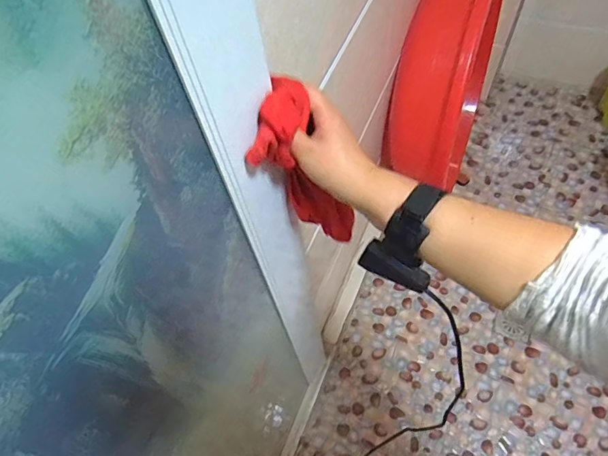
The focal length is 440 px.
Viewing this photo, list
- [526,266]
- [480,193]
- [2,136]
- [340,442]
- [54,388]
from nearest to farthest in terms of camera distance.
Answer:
[2,136] < [54,388] < [526,266] < [340,442] < [480,193]

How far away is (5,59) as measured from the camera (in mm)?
171

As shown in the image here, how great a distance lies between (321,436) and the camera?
3.984 ft

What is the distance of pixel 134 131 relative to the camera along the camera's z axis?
0.251m

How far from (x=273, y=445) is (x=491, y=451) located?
58.9 cm

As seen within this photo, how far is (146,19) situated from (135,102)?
0.143 ft

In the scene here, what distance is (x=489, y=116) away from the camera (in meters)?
1.817

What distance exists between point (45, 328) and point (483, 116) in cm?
188.5

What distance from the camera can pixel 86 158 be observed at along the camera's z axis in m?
0.224

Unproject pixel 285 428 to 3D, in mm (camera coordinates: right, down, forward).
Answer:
(-52, 563, 1224)

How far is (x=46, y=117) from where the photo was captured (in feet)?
0.644

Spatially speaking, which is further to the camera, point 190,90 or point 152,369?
point 152,369

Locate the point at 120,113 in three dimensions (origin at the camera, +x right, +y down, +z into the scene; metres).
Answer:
(-0.099, -0.062, 0.237)

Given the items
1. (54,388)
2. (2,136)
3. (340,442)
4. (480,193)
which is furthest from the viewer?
(480,193)

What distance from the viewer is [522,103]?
1.874 m

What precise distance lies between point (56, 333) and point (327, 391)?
111.3 centimetres

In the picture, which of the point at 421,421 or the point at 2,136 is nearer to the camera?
the point at 2,136

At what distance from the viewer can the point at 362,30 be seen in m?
1.163

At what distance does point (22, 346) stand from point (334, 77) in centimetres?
112.6

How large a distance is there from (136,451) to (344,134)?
13.12 inches

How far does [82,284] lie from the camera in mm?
250

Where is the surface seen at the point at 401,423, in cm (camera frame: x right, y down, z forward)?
(27.3, 54.9, 122.3)

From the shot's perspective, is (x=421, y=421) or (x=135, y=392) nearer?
(x=135, y=392)
